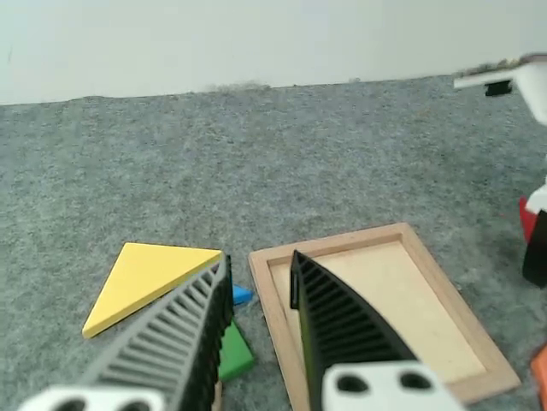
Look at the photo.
the spot at pixel (37, 249) range from camera	272 mm
depth at the spot at pixel (119, 354)	83 mm
the spot at pixel (31, 291)-to-spot at pixel (18, 84) depth gap	158 mm
distance from camera to the spot at pixel (271, 71)	445 mm
camera depth of the spot at pixel (172, 134)	381 mm
true distance the spot at pixel (37, 249) to the spot at pixel (119, 354)	231 mm
the spot at pixel (62, 60) distance from lens	398 mm
